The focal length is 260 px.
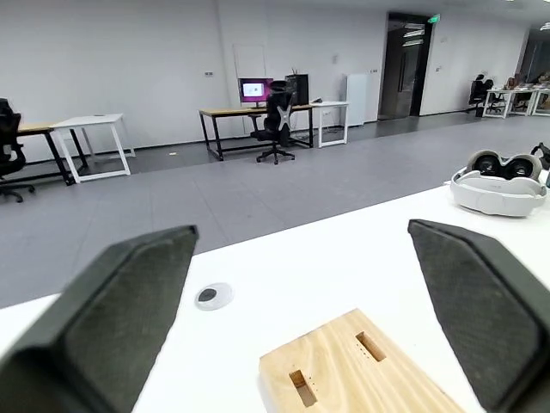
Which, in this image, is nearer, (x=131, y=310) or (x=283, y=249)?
(x=131, y=310)

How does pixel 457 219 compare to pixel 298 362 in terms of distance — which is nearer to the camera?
pixel 298 362

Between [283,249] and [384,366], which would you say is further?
[283,249]

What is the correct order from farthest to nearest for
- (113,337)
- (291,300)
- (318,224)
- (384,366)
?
(318,224), (291,300), (384,366), (113,337)

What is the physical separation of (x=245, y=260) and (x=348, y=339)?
248 mm

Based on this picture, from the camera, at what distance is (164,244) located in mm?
75

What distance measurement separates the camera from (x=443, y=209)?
2.141 feet

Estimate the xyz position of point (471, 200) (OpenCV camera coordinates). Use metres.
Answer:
(0.451, -0.049, 0.639)

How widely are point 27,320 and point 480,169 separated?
1.005 meters

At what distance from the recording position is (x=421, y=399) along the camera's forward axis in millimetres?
222

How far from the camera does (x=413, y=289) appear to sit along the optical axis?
412mm

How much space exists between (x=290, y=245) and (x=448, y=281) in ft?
1.478

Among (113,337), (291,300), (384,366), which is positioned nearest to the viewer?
(113,337)

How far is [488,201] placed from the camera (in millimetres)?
608

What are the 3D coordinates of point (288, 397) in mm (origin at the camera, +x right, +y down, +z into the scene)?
(1, 163, 240)

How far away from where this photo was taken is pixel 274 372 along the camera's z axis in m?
0.264

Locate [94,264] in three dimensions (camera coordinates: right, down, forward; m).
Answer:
(-0.045, 0.010, 0.061)

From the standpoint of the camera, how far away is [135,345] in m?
0.063

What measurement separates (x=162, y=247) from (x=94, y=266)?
1.7 centimetres

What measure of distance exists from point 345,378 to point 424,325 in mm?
159

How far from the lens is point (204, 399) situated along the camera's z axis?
268mm

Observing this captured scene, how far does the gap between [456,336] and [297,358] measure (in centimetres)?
23.6

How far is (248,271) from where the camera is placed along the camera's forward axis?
45.2 cm
